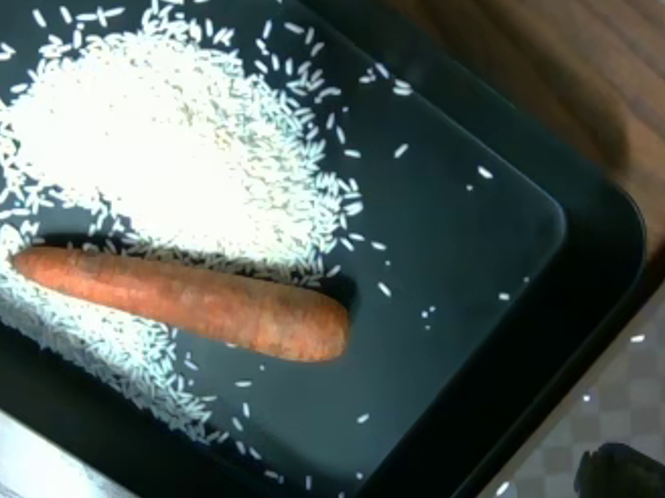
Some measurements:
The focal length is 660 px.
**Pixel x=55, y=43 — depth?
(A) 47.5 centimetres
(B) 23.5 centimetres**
(B) 23.5 centimetres

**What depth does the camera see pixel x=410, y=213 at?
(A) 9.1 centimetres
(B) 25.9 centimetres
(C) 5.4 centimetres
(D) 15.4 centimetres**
(B) 25.9 centimetres

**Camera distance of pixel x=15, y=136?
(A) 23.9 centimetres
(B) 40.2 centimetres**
(A) 23.9 centimetres

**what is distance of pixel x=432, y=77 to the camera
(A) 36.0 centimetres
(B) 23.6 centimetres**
(B) 23.6 centimetres

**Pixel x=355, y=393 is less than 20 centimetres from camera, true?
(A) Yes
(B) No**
(B) No

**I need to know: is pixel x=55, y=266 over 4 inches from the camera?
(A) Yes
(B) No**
(A) Yes

